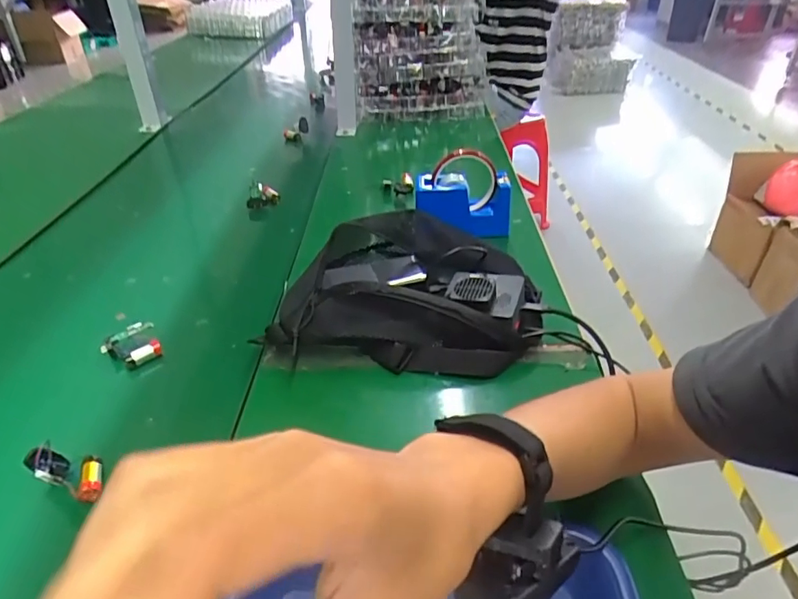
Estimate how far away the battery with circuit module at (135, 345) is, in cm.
55.4
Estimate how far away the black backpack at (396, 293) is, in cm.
55.7
